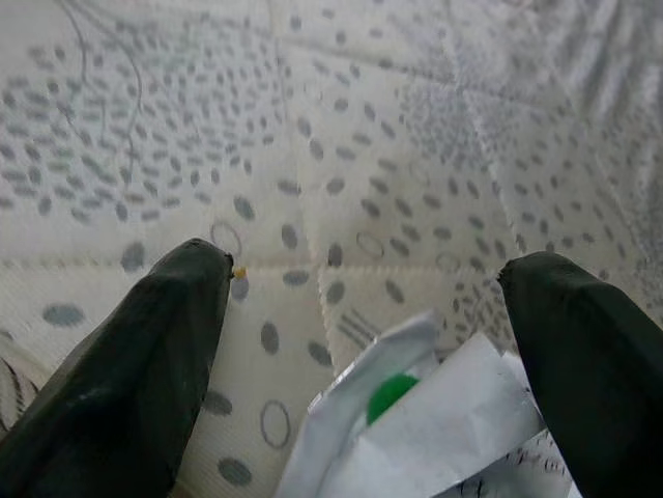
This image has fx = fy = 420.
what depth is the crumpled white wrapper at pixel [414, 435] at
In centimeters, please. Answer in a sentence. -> The crumpled white wrapper at pixel [414, 435] lies at roughly 9.1 centimeters from the camera.
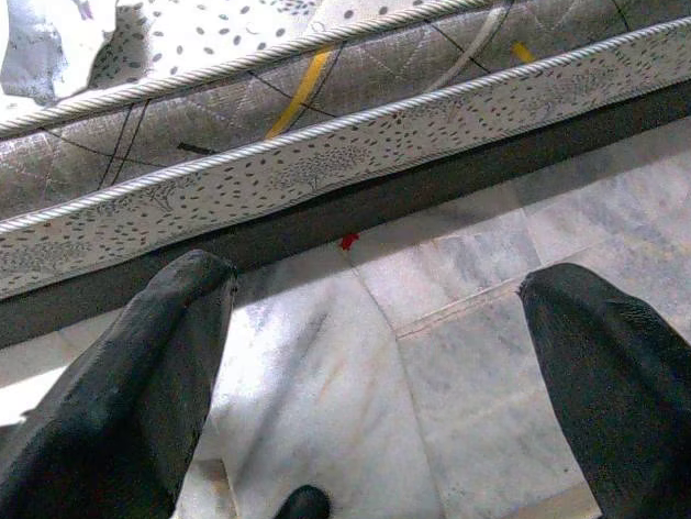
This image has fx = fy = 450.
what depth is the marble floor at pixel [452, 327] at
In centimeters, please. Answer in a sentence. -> The marble floor at pixel [452, 327] lies at roughly 72.0 centimeters from the camera.
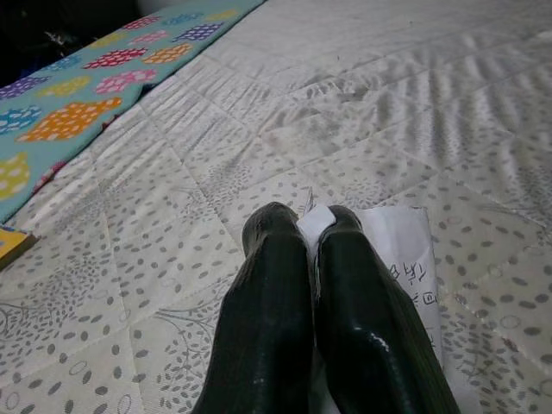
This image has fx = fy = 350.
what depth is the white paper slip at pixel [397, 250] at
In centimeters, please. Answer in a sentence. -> The white paper slip at pixel [397, 250] lies at roughly 11.0 centimeters from the camera.
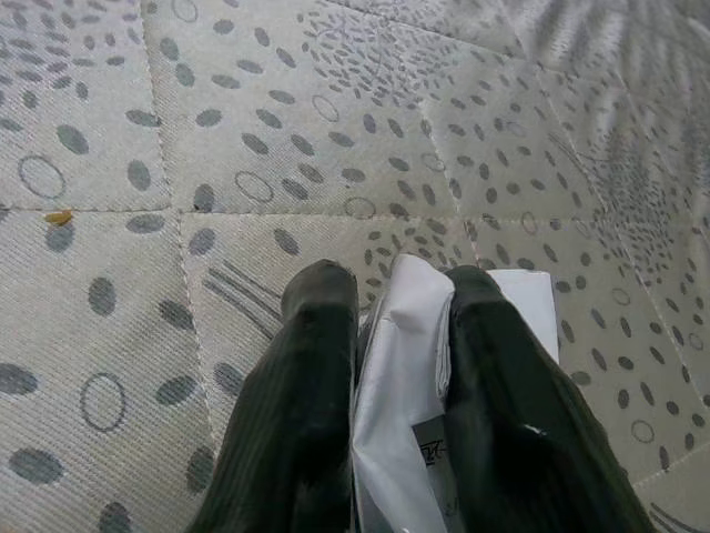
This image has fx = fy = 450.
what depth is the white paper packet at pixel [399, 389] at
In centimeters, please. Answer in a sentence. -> The white paper packet at pixel [399, 389] lies at roughly 7.6 centimeters from the camera.
